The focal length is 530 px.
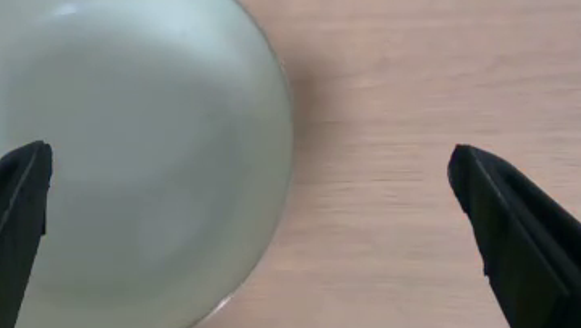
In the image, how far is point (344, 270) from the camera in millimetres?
182

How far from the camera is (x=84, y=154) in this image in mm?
188

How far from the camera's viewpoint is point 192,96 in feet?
0.643

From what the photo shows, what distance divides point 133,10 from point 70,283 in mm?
108

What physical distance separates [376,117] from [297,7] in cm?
5.3

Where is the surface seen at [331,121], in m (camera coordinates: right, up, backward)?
(0.014, 0.015, -0.196)

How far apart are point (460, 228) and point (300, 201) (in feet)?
0.179

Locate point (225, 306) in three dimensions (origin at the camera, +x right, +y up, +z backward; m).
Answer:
(-0.023, -0.048, -0.177)

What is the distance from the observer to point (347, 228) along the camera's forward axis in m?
0.186

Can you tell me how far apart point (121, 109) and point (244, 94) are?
0.153ft

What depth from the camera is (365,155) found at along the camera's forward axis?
0.634 feet

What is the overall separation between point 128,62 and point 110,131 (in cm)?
2.9

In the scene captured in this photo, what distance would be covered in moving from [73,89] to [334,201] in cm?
10.7

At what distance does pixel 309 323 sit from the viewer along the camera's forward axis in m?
0.176

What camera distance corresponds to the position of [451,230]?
188mm

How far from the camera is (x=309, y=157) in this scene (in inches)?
7.57

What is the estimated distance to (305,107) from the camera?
19.7 centimetres

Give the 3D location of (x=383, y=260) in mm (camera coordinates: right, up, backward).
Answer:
(30, -33, -183)
